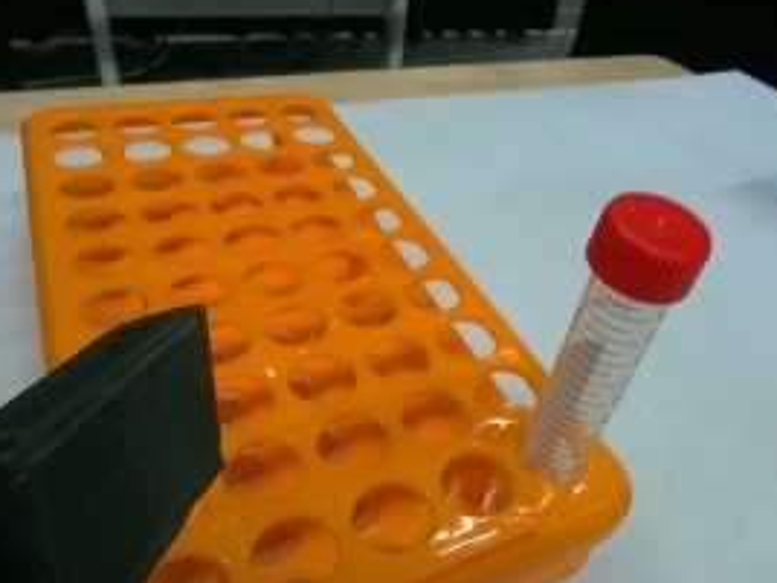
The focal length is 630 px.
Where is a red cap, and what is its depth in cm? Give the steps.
Location: (650, 247)
Opposite edges: (598, 222), (696, 271)
Apparent size = sqrt((696 - 598)^2 + (271 - 222)^2) = 110 px
Physical size: about 1.9 cm
Depth = focal length * physical size / apparent size = 630 * 1.9 / 110 = 10.9 cm
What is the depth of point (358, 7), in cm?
174.7
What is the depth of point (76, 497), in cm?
6.1
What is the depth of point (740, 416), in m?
0.26
